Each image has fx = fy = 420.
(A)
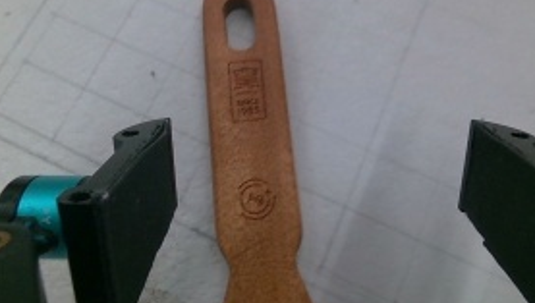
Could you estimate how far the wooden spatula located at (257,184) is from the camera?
4.9 in.
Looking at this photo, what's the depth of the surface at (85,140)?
5.4 in.
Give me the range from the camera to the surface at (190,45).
5.7 in.
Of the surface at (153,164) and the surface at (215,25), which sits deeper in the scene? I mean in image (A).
The surface at (215,25).
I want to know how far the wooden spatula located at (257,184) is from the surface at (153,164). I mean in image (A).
1.6 in.
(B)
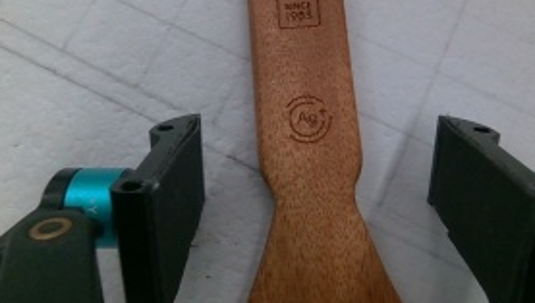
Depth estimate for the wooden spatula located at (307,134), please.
4.0 in.
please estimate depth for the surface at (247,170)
4.3 in.
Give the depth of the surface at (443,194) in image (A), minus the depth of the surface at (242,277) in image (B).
1.0 in.
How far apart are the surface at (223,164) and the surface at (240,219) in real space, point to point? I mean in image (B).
0.6 in.
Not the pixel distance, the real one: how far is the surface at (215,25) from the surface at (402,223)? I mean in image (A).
3.4 in.
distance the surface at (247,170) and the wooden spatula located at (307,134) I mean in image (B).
0.7 in.
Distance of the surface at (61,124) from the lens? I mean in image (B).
4.4 in.
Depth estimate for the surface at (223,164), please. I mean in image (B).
4.3 in.
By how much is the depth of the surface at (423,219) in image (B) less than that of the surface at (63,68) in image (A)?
1.5 in.
